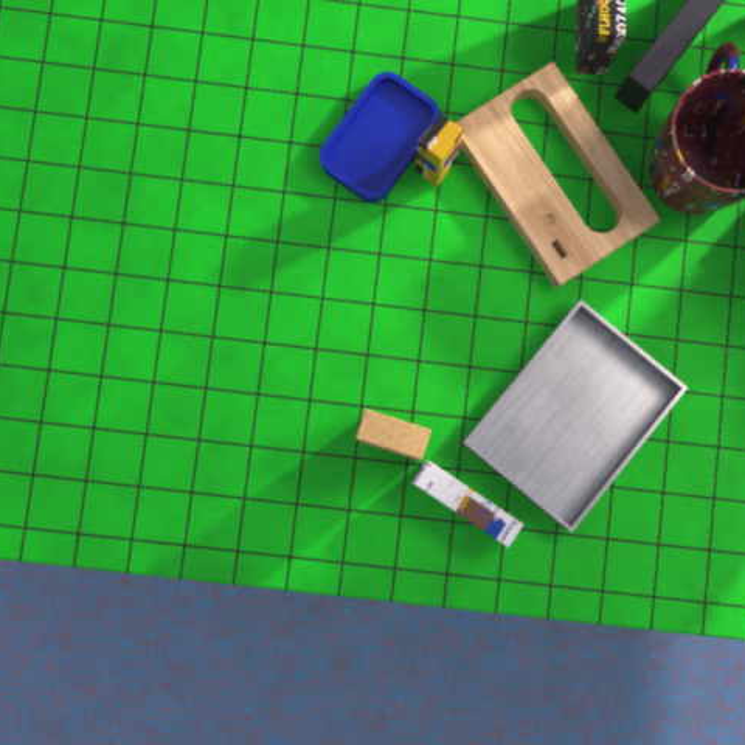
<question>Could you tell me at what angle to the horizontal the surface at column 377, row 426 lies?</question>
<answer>0°</answer>
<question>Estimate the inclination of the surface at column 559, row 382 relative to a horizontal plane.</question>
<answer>0°</answer>
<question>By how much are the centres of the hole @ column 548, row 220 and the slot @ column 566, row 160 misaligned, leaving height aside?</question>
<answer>4.8 cm</answer>
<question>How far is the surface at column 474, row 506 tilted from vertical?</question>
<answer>90°</answer>
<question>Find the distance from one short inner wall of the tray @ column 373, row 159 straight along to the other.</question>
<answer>8.2 cm</answer>
